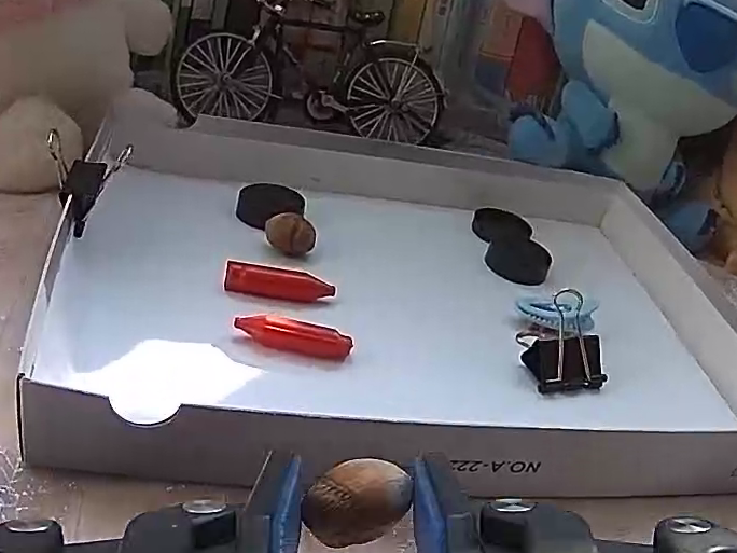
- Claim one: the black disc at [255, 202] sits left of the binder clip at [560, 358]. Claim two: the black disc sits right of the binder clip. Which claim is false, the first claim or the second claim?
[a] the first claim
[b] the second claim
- [b] the second claim
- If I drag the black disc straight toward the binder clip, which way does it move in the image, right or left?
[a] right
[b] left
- [a] right
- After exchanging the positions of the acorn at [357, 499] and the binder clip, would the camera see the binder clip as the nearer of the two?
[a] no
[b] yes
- [b] yes
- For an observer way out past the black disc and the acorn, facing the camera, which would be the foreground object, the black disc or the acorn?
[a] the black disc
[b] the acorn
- [a] the black disc
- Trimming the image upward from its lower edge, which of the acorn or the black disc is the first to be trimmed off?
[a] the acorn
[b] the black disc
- [a] the acorn
